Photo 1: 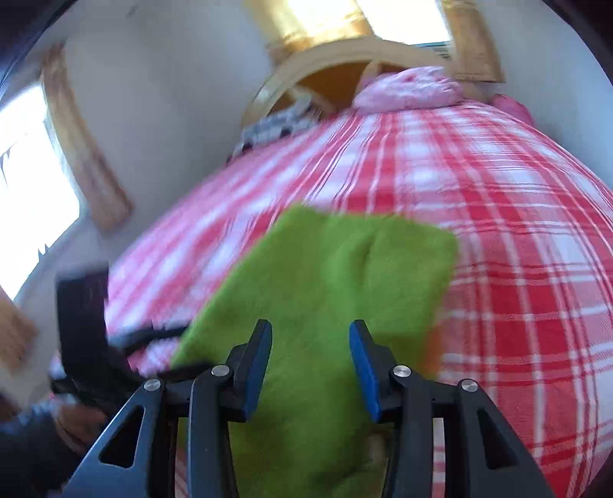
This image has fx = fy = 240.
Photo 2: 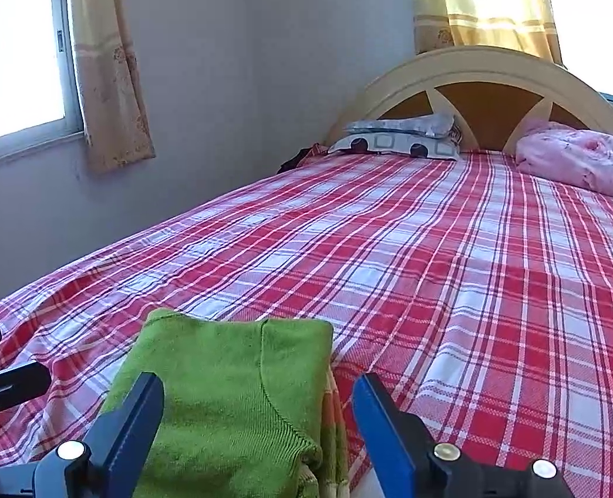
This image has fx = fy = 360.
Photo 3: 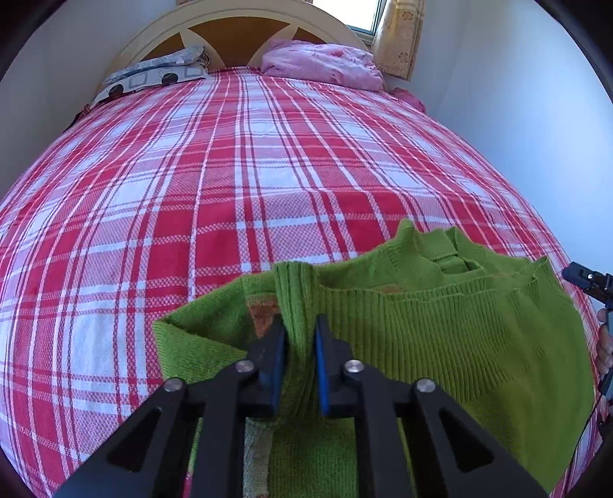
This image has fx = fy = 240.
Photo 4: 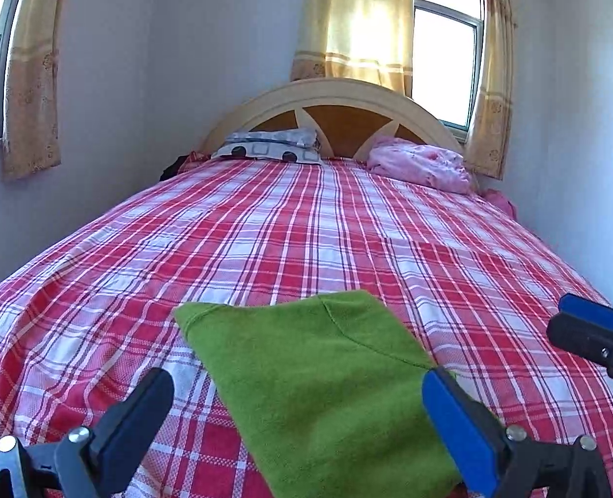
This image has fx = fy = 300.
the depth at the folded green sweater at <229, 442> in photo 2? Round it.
Approximately 9 inches.
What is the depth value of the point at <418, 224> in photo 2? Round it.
I'd say 28 inches.
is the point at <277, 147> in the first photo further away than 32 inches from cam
Yep
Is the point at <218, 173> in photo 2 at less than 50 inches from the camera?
Nope
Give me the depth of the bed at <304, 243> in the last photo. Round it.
About 23 inches from the camera.
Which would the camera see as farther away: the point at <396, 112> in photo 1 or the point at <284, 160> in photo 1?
The point at <396, 112> in photo 1.
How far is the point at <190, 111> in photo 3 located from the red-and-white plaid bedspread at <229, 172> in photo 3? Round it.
About 13 inches.
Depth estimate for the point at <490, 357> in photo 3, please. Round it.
Roughly 5 inches.
